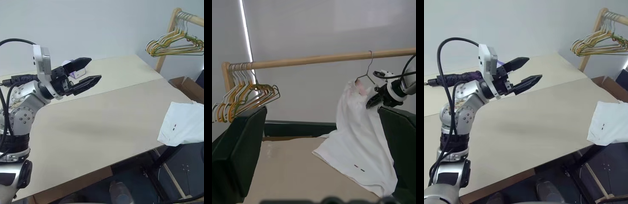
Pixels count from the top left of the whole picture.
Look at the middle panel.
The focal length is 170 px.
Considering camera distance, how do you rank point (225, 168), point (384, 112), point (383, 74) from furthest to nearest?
point (383, 74), point (384, 112), point (225, 168)

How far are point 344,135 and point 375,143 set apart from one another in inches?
4.76

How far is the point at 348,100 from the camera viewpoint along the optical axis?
618mm

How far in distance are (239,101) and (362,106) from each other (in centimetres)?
44.3

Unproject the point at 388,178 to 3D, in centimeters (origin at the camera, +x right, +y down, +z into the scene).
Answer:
(18.6, 19.3, 42.6)

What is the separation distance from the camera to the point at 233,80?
67.0 centimetres

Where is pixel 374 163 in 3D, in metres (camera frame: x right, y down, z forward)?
(0.172, 0.176, 0.481)

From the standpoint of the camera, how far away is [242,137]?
0.219ft

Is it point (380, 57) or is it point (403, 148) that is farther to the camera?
point (380, 57)

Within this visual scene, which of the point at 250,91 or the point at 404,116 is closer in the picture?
the point at 404,116

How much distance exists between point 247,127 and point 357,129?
0.547 meters

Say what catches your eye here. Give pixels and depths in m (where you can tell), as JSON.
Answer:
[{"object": "thin wire hanger", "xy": [366, 74]}, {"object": "shorts", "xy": [358, 136], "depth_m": 0.568}, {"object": "wooden rail", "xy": [319, 58], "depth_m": 0.670}]

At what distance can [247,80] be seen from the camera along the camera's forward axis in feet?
2.222

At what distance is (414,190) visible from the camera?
7.3 centimetres

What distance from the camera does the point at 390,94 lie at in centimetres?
46.5

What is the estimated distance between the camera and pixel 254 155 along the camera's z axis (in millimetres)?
81

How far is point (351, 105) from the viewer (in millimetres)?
604

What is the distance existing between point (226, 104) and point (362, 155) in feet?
1.624
